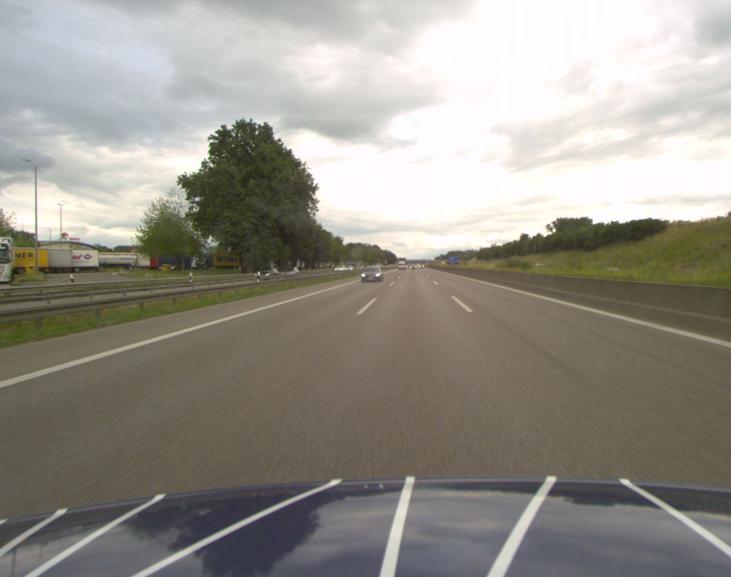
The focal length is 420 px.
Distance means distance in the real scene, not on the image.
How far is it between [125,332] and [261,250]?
51244 mm

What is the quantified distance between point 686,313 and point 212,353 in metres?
10.2

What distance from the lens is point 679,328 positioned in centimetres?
876

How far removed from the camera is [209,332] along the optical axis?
11.5 m

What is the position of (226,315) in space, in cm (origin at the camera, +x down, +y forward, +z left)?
(91, 1535, 478)

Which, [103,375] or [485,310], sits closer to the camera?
[103,375]

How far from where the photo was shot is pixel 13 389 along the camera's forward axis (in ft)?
22.1

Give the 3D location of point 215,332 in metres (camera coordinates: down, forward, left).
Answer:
(1.12, 11.53, 3.86)

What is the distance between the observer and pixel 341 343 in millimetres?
9151

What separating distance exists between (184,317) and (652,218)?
8227cm

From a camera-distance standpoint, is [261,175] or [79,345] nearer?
[79,345]

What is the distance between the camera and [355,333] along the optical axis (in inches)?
409

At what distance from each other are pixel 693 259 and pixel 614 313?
54.6 m

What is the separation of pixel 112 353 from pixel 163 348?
894 mm

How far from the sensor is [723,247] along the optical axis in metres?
48.7

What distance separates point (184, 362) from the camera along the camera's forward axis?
7977 millimetres

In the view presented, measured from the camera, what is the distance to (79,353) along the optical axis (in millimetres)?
9332

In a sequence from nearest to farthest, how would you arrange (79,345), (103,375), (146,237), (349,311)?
1. (103,375)
2. (79,345)
3. (349,311)
4. (146,237)

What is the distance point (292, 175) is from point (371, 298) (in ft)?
148

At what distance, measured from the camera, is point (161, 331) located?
39.6 feet

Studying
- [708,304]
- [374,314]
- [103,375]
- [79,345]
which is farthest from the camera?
[374,314]

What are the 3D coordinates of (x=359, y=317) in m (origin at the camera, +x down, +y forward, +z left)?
(0.90, 13.34, 0.12)

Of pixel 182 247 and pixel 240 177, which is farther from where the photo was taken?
pixel 182 247
